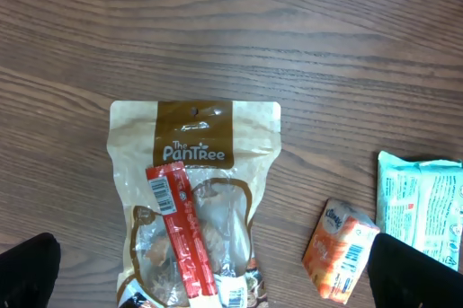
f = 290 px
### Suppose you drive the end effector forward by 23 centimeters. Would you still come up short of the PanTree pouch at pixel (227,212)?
No.

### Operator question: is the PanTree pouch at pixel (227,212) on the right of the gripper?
Yes.

